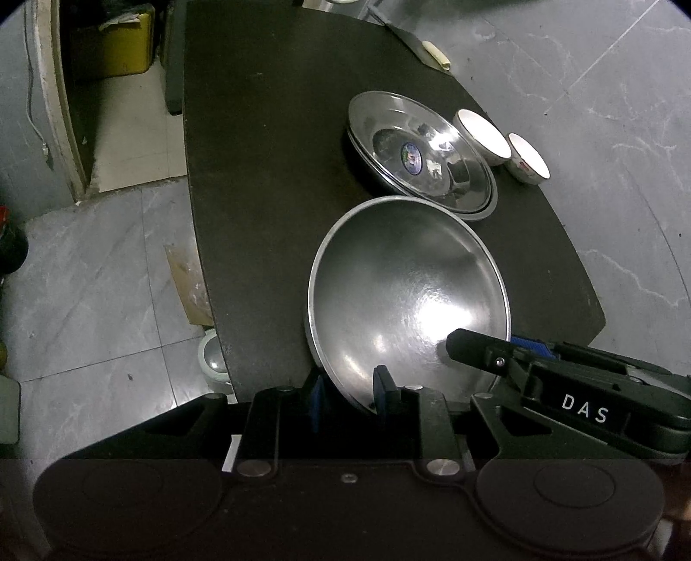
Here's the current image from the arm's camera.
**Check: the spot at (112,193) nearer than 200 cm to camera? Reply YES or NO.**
YES

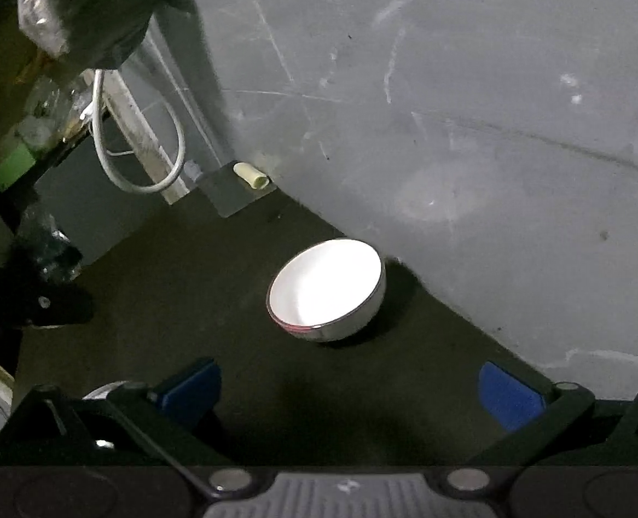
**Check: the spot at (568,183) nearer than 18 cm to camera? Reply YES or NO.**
YES

